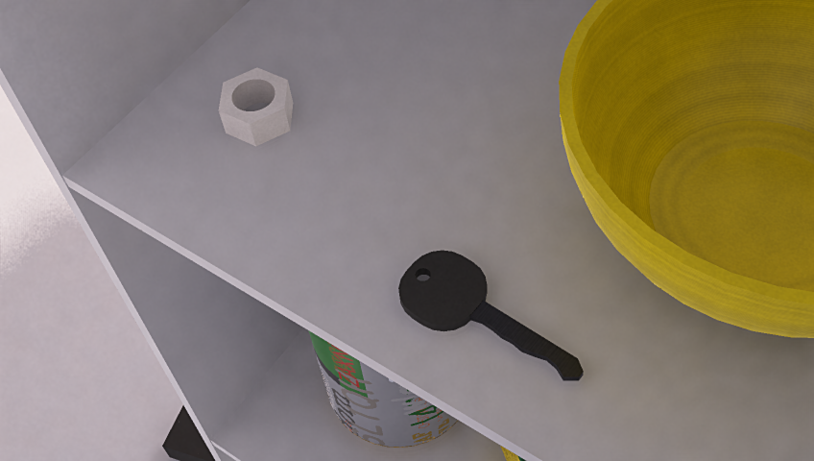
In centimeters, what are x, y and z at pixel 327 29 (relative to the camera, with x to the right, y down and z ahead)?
(-2.5, -6.4, 32.3)

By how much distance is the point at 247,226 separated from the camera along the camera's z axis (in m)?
0.280

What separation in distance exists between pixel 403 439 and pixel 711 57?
0.220 meters

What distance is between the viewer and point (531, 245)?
27.0 centimetres

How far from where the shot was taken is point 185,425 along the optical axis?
64.8cm

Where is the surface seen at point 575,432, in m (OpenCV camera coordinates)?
(0.040, 0.047, 0.239)

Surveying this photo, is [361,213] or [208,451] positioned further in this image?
[208,451]

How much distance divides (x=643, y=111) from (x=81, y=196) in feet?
0.548

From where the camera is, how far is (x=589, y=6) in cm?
32.1

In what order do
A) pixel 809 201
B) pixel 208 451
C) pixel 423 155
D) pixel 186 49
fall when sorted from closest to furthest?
1. pixel 809 201
2. pixel 423 155
3. pixel 186 49
4. pixel 208 451

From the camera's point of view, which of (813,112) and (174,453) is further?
(174,453)

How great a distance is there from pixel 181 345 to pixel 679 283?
232 millimetres

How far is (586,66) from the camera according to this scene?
253mm

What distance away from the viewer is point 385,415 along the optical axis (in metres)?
0.411

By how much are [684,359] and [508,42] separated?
117 mm

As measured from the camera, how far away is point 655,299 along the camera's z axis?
258mm

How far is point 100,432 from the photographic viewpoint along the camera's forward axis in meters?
0.669
